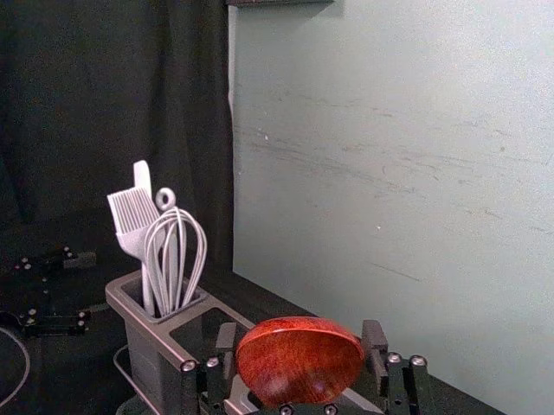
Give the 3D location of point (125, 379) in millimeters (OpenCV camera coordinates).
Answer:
(-173, 197, 387)

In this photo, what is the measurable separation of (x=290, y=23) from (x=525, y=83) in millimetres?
461

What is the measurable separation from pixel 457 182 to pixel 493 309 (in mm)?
253

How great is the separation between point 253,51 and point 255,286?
22.01 inches

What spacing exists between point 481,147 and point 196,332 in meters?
0.568

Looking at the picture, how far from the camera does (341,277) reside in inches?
32.89

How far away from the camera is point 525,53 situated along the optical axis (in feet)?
1.701

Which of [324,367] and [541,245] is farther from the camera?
[541,245]

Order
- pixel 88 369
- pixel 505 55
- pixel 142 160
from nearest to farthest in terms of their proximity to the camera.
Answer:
pixel 88 369 < pixel 505 55 < pixel 142 160

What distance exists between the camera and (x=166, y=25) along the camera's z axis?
2.480 feet

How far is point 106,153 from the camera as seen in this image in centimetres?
76.7

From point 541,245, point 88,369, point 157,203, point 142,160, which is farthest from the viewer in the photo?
point 142,160

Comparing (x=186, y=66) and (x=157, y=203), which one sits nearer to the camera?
(x=157, y=203)

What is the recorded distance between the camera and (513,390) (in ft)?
2.173

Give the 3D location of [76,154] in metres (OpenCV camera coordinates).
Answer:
(-0.429, -0.116, 0.727)

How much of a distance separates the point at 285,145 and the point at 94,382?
61.4cm

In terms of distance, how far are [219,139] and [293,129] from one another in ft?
0.673

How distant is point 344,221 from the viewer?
0.789 meters

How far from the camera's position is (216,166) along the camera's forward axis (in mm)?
909

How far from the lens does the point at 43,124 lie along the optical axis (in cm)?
66.8

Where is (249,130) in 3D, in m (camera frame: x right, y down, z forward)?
(-0.069, -0.203, 0.883)

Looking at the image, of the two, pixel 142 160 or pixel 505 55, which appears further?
pixel 142 160

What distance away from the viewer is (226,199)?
94.8 centimetres
